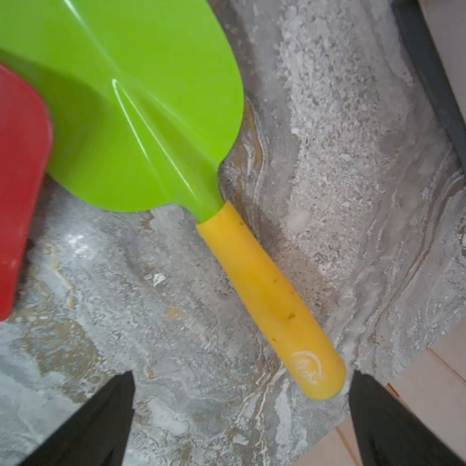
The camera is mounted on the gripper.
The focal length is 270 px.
Which would be closer to the fingertips, the green shovel or the yellow handle? Tell me briefly.
Answer: The yellow handle.
